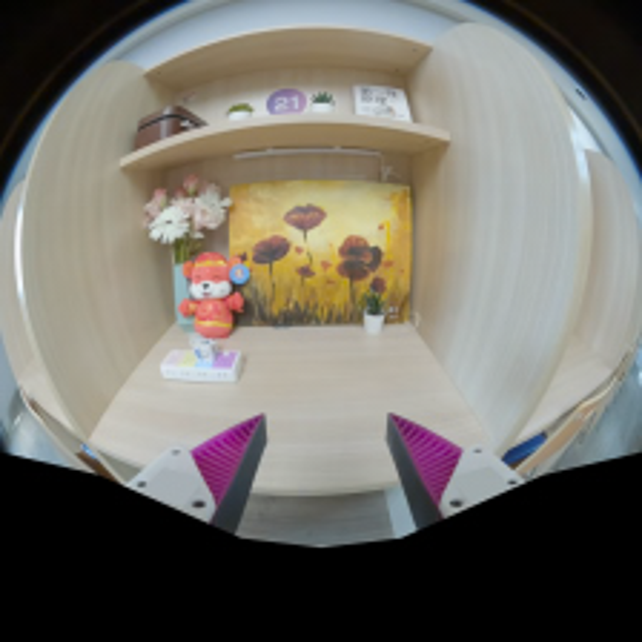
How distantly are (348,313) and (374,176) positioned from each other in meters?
0.40

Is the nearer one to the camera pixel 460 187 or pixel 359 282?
pixel 460 187

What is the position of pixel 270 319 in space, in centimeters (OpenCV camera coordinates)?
(-14.1, -0.2, 69.0)

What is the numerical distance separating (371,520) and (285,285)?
39.87 inches

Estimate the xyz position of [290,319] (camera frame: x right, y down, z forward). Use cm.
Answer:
(-8.5, -0.2, 69.2)

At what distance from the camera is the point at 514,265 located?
0.913 ft

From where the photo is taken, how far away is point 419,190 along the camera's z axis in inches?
22.35

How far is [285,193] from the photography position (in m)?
0.60

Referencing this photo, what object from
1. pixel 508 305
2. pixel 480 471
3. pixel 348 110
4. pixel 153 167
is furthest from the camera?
pixel 348 110

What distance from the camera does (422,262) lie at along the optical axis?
609 millimetres

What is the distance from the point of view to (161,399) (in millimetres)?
419

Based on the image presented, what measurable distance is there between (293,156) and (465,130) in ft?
1.52

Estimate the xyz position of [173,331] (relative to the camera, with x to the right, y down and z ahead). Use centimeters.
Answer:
(-46.0, 3.4, 68.2)

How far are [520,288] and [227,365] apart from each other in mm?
537

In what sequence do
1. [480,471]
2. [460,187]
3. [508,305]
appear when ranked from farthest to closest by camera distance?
1. [460,187]
2. [508,305]
3. [480,471]

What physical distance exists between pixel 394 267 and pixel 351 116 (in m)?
0.42

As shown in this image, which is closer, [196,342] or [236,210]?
[196,342]

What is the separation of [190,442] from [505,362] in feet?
1.71

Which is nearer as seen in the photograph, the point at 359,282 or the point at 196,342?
the point at 196,342

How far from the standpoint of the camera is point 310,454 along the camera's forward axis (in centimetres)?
33.9

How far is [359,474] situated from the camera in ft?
1.00

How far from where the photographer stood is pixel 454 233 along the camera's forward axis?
440 mm

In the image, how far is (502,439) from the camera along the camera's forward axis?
0.931 feet
